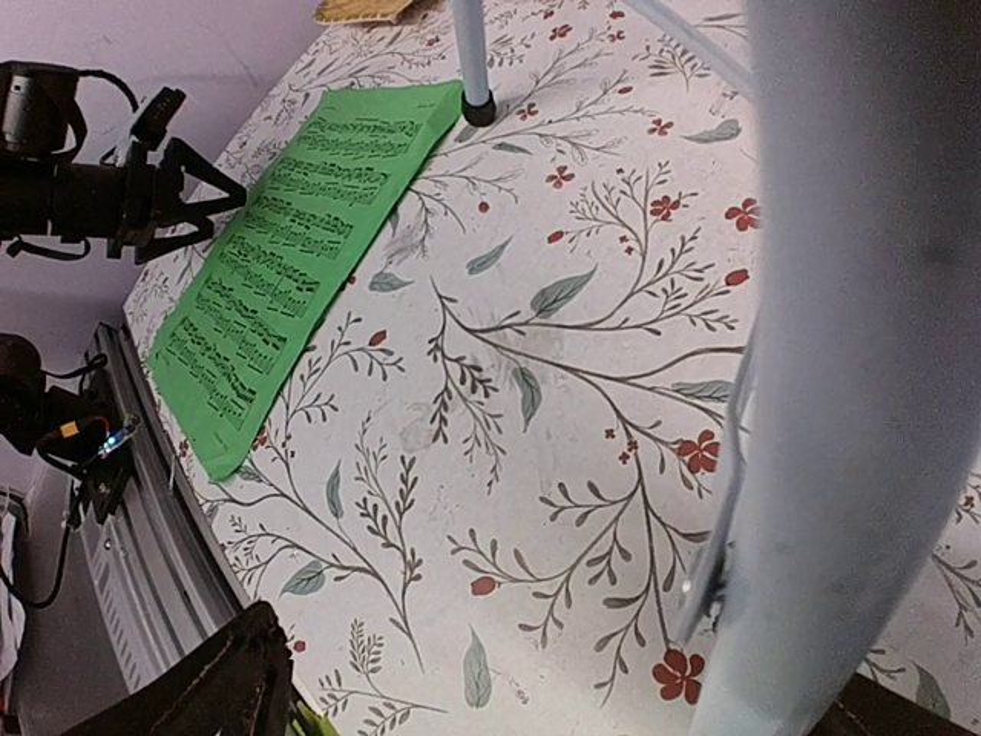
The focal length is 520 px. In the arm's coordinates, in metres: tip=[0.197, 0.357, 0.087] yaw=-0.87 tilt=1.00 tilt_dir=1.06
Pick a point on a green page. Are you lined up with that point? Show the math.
Green page: pixel (230, 345)
Spot straight below the gripper: (616, 616)
Error right in the picture ≈ -0.245 m
Error up in the picture ≈ 0.167 m
Picture right, in the arm's axes = (cos(yaw), sin(yaw)) = (cos(-0.87), sin(-0.87)) = (0.645, -0.764)
Picture up, in the arm's axes = (-sin(yaw), cos(yaw)) = (0.764, 0.645)
Move = error right × picture right + error up × picture up = -0.245 × (0.645, -0.764) + 0.167 × (0.764, 0.645) = (-0.030, 0.295) m
Target = tip + move = (0.197, 0.357) + (-0.030, 0.295) = (0.167, 0.652) m
Length of the move = √((-0.030)² + 0.295²) = 0.297 m
Lined up (within 0.02 m)? 0.297 ≥ 0.02, so no
